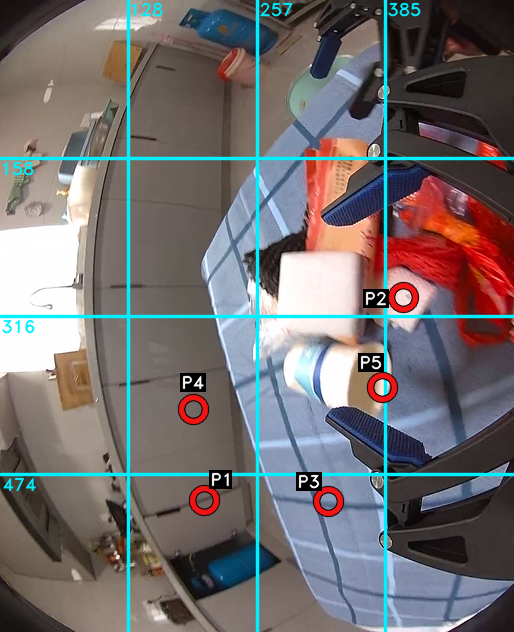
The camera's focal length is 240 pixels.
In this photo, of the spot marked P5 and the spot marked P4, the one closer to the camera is the spot marked P5.
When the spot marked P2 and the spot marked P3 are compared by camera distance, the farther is the spot marked P3.
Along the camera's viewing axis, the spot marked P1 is 112.7 cm out.
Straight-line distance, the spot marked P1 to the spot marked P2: 152.1 cm.
